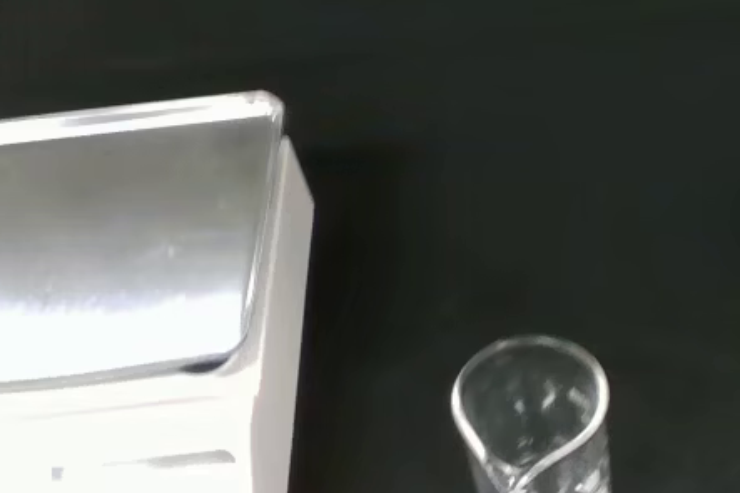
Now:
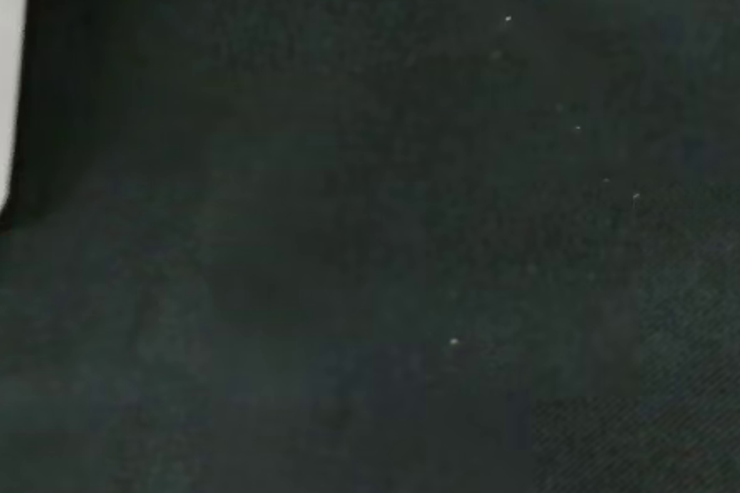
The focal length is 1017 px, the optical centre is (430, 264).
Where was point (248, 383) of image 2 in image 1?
out of view
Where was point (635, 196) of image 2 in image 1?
out of view
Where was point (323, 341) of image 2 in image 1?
out of view
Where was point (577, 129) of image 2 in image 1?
out of view
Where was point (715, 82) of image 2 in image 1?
out of view
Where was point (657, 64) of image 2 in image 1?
out of view
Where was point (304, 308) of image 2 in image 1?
out of view
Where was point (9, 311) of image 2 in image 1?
out of view
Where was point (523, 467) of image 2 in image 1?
out of view
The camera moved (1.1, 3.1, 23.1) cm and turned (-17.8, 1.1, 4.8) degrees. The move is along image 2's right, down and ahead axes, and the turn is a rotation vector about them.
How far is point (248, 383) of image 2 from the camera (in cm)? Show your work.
Same point in image 1: out of view, so can't triangulate
Depth: about 15.9 cm
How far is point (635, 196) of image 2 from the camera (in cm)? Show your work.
Same point in image 1: out of view, so can't triangulate
Depth: about 15.9 cm
